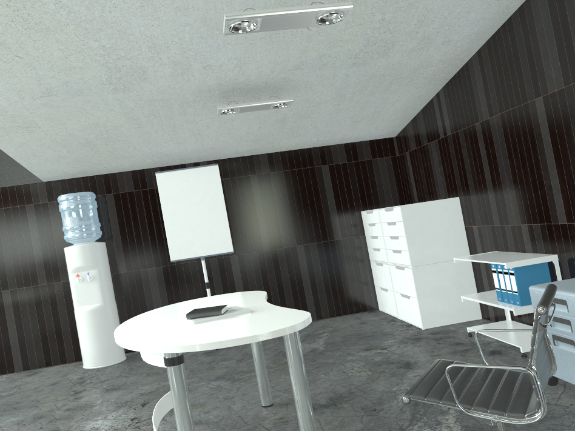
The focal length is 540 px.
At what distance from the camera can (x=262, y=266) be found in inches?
241

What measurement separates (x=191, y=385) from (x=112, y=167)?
2596 millimetres

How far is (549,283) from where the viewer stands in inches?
126

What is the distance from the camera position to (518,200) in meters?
4.16

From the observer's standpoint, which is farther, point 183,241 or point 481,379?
point 183,241

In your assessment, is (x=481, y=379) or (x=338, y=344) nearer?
(x=481, y=379)

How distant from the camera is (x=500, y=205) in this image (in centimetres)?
443

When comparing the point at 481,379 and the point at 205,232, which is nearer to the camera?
the point at 481,379

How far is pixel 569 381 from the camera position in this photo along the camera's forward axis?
9.84ft

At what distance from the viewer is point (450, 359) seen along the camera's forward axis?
3.98 m

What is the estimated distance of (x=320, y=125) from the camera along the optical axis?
555 centimetres

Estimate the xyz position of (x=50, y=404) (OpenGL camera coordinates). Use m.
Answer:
(-1.91, -1.53, -4.32)

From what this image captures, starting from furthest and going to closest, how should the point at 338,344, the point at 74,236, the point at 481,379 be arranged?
the point at 74,236 → the point at 338,344 → the point at 481,379

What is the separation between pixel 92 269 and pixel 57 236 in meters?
0.72

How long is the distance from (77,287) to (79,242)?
449 mm

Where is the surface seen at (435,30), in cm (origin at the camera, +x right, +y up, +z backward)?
(107, 134, -391)

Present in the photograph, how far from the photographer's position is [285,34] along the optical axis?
359cm

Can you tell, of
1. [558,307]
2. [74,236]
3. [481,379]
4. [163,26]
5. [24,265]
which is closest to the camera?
[481,379]

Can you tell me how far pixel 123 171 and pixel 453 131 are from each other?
138 inches

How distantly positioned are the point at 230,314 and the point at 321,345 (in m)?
2.45

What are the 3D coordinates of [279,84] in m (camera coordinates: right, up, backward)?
(-0.06, 1.06, -4.36)

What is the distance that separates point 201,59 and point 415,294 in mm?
2858

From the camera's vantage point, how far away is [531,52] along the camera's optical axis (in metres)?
3.72
